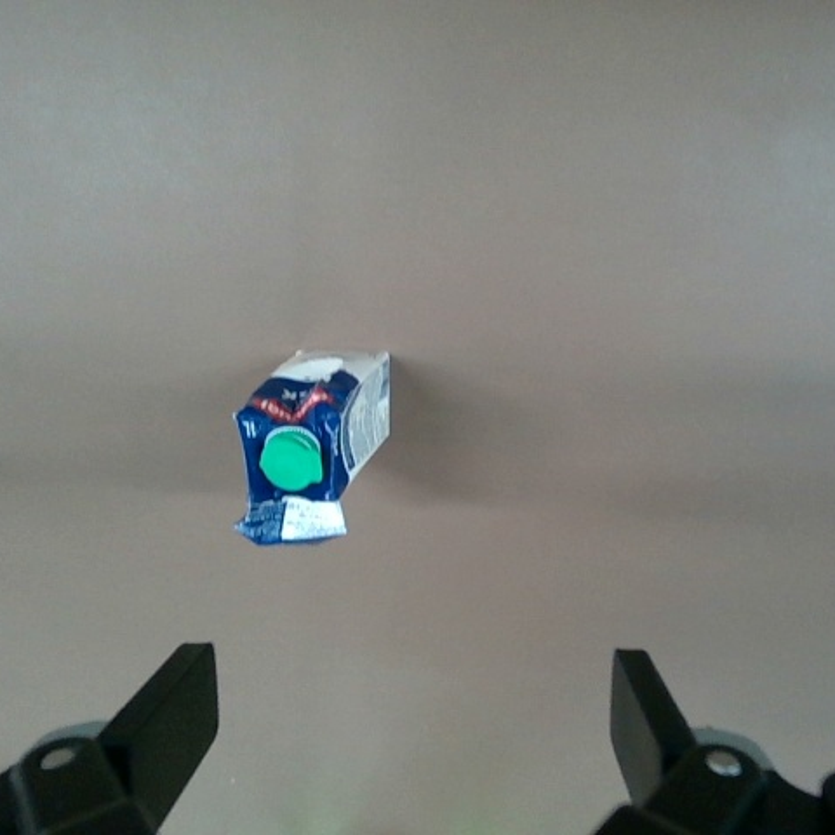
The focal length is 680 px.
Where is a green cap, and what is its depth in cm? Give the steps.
Pixel: (293, 451)
Endpoints: (291, 427), (291, 491)
Size in the image = 491 - 427 = 64 px
True size ≈ 3.5 cm
Depth = focal length · true size / size in the image = 680 · 3.5 / 64 = 37.2 cm
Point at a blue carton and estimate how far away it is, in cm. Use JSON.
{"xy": [315, 418], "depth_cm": 37.2}
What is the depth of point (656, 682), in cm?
12.9
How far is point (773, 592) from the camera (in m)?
0.590
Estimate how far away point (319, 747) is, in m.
0.651
